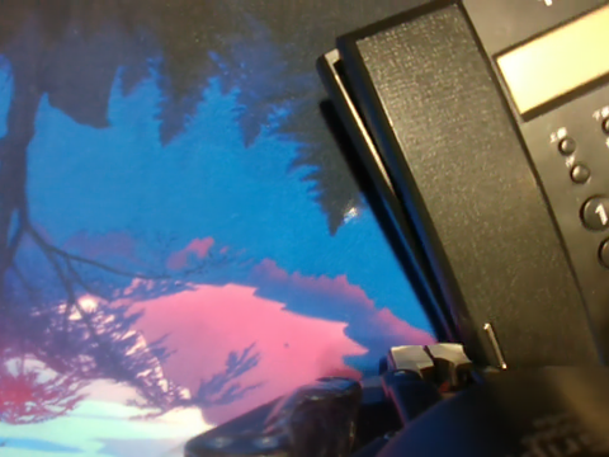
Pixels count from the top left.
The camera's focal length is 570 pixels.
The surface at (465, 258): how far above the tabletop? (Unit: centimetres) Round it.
Measured up from the tabletop, the surface at (465, 258) is at 6 centimetres.
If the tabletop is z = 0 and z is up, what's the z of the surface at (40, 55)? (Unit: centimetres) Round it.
Relative to the tabletop, the height of the surface at (40, 55) is 0 centimetres.
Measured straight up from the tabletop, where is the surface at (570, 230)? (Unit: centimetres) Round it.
The surface at (570, 230) is 4 centimetres above the tabletop.
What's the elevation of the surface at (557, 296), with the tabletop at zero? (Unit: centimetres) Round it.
The surface at (557, 296) is 5 centimetres above the tabletop.
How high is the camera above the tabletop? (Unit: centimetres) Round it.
The lens's height over the tabletop is 27 centimetres.
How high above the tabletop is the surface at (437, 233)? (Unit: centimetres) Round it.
The surface at (437, 233) is 7 centimetres above the tabletop.
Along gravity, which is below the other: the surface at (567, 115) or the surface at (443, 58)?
The one that's lower is the surface at (567, 115).
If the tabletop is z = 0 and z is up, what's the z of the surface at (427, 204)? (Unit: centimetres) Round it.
Relative to the tabletop, the height of the surface at (427, 204) is 7 centimetres.
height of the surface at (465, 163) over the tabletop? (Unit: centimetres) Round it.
Relative to the tabletop, the height of the surface at (465, 163) is 7 centimetres.
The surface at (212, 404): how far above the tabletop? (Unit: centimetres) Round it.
Measured up from the tabletop, the surface at (212, 404) is at 0 centimetres.
